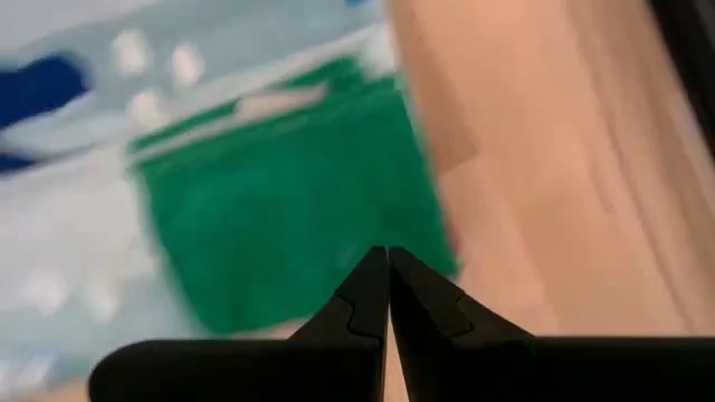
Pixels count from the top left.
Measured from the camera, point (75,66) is 0.182 meters away.
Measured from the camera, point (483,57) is 0.174 meters away.
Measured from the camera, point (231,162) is 0.157 meters away.
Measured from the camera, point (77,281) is 0.190 meters away.
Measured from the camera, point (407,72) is 0.175 meters away.
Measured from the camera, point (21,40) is 0.182 meters away.
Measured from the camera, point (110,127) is 0.183 meters away.
